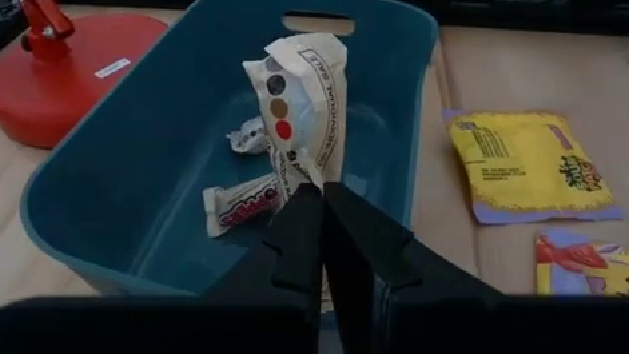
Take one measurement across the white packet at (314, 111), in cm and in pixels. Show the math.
Physical span ≈ 2.0 cm
Edge pixels: (266, 125), (344, 103)
Span in pixels = √((344 − 266)² + (125 − 103)²) = 81 px
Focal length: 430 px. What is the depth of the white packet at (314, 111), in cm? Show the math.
Depth = focal length × physical span ÷ span in pixels = 430 × 2.0 ÷ 81 = 10.6 cm
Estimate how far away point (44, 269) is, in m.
0.223
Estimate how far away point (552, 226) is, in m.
0.227
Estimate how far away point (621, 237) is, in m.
0.219
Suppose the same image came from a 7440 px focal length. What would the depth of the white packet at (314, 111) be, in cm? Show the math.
Depth = focal length × physical span ÷ span in pixels = 7440 × 2.0 ÷ 81 = 183.7 cm
